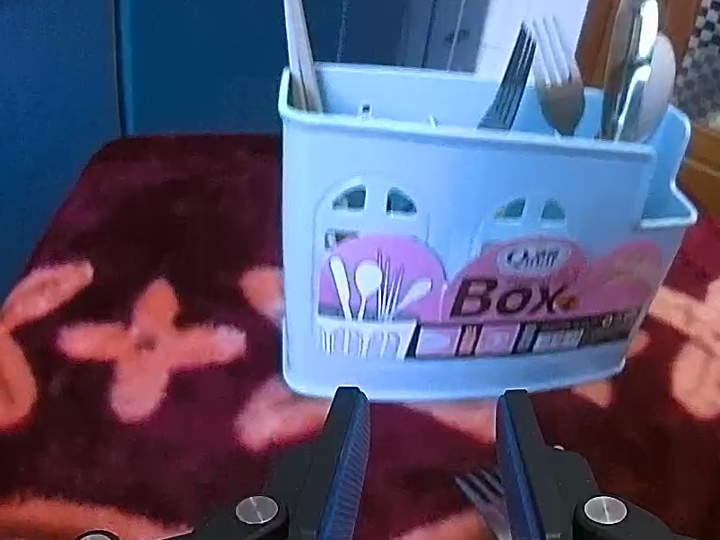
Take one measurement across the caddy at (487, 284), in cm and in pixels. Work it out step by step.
Real span ≈ 15.3 cm
Edge pixels: (486, 80), (488, 396)
Span in the image = √((488 − 486)² + (396 − 80)²) = 316 px
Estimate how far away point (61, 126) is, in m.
0.49
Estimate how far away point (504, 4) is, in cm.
152.1
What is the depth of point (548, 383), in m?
0.28
